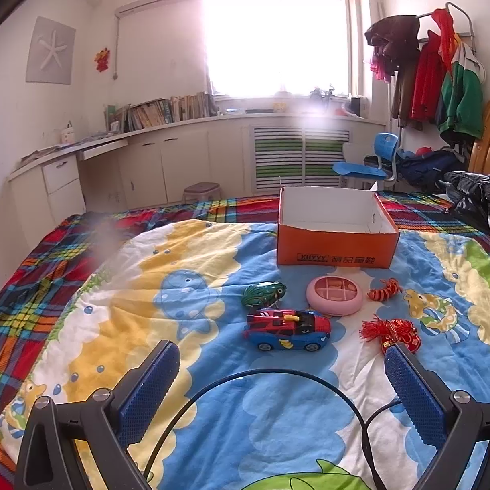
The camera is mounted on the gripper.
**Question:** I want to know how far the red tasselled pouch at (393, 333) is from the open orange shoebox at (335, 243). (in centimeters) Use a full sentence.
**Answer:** As the crow flies, the red tasselled pouch at (393, 333) to the open orange shoebox at (335, 243) is 18.7 cm.

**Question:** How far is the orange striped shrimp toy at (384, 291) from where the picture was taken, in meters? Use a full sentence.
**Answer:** The camera sees the orange striped shrimp toy at (384, 291) at a depth of 0.381 m.

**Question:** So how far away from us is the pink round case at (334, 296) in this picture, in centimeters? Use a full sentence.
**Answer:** The distance between the lens and the pink round case at (334, 296) is 36.8 cm.

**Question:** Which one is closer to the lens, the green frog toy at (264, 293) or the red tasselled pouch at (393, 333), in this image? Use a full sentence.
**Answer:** From the camera's viewpoint, the closer of the green frog toy at (264, 293) and the red tasselled pouch at (393, 333) is the red tasselled pouch.

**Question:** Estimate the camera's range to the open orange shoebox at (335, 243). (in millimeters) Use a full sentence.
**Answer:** In camera coordinates, the open orange shoebox at (335, 243) has a depth of 419 mm.

